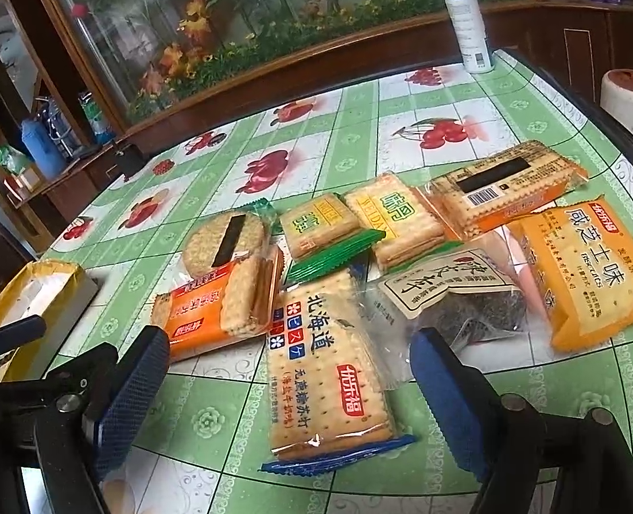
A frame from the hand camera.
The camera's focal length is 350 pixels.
How much greater is the camera distance to the spot at pixel [160, 33] than to the spot at pixel [590, 222]?
Options: 201.1 cm | 42.7 cm | 92.7 cm
92.7 cm
How much greater is the camera distance to the spot at pixel [181, 18] than to the spot at pixel [497, 215]?
Options: 133.5 cm | 52.3 cm | 32.8 cm | 83.6 cm
83.6 cm
How much greater is the camera distance to the spot at pixel [536, 322] than to the spot at pixel [477, 388]?
Options: 34.5 cm | 16.3 cm | 7.7 cm | 3.7 cm
7.7 cm
